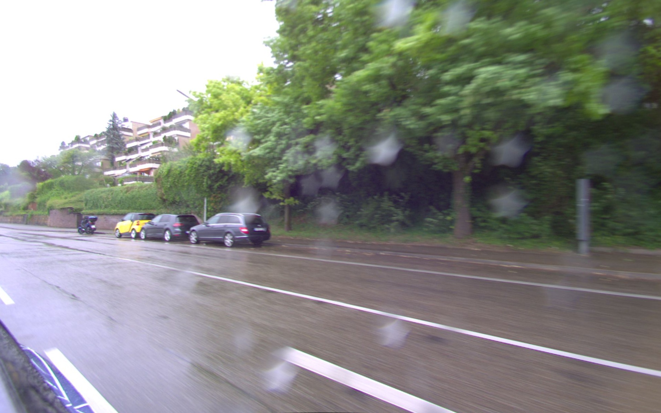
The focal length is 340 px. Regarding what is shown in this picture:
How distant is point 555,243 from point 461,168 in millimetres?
4223

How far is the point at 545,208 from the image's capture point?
13214 mm

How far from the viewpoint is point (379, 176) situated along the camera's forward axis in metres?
18.4

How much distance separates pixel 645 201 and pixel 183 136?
5571 cm

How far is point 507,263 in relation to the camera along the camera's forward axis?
9851 millimetres

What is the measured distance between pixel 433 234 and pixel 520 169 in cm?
688

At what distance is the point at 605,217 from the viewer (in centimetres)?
1302

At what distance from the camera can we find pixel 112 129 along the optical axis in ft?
225

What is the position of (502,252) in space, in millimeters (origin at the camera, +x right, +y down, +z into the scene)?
(6178, 1613, 11976)

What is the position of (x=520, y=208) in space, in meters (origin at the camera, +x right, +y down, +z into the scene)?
(7.53, 0.11, 13.26)

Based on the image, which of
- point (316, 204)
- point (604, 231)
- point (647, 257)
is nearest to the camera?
point (647, 257)

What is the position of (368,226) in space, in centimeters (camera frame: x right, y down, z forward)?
(237, 116, 1890)

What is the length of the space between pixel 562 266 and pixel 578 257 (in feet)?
6.68

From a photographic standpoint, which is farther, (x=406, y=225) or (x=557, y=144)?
(x=406, y=225)

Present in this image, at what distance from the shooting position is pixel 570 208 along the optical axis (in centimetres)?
1434

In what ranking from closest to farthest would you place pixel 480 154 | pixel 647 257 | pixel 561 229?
pixel 647 257 → pixel 561 229 → pixel 480 154

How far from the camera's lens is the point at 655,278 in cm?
784

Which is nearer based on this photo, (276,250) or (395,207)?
(276,250)

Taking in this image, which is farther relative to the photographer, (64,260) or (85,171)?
(85,171)

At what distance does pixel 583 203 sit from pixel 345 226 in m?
11.1

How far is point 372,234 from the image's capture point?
17435 millimetres

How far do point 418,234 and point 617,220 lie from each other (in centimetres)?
699

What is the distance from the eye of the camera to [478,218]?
15859mm
